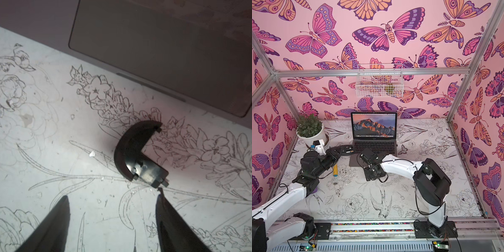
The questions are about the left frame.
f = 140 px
What distance is the trackpad at pixel (x=176, y=43) from the robot's fingertips? A rough figure will do. Tell me briefly.
Close to 11 cm.
